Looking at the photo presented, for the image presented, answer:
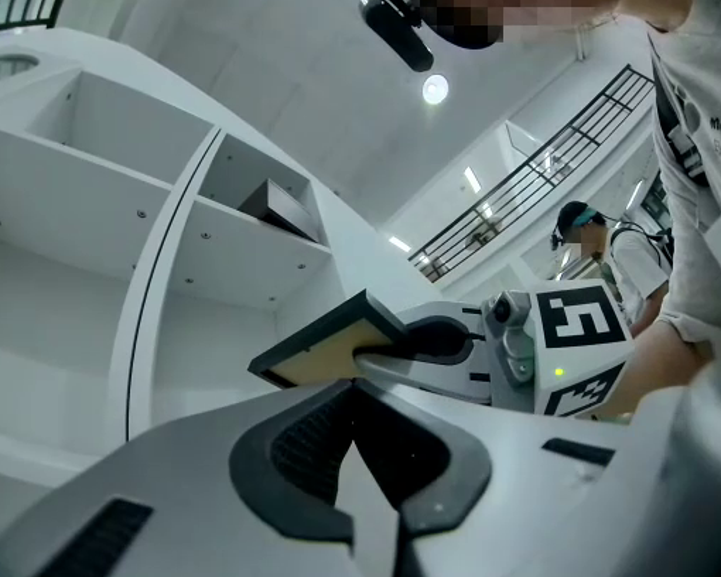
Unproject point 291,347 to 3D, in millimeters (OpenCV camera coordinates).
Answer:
(-59, 51, 177)

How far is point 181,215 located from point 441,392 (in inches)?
13.31

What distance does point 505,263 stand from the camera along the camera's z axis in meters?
3.171

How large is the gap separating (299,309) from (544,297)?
44.4 centimetres

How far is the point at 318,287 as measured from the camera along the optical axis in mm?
443

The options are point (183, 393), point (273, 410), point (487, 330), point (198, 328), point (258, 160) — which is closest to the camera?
point (273, 410)

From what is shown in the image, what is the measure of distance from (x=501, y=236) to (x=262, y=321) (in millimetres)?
3899

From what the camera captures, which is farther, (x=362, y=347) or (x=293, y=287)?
(x=293, y=287)

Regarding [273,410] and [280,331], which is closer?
[273,410]

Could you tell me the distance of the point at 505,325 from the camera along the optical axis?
14.5cm

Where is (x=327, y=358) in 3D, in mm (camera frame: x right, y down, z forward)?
(-29, 61, 181)

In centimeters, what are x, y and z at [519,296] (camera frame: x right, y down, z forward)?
(12.1, 0.7, 14.3)

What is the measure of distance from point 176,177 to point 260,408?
700mm

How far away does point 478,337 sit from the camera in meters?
0.166

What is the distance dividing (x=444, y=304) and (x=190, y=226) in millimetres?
365

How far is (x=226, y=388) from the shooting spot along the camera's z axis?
359 mm

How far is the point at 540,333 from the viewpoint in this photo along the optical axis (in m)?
0.124

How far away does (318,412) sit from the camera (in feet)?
0.259

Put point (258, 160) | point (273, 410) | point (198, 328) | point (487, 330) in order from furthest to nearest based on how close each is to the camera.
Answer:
point (258, 160)
point (198, 328)
point (487, 330)
point (273, 410)

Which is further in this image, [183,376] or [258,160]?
[258,160]

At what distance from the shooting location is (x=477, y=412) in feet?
0.215

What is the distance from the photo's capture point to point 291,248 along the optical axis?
0.381 metres
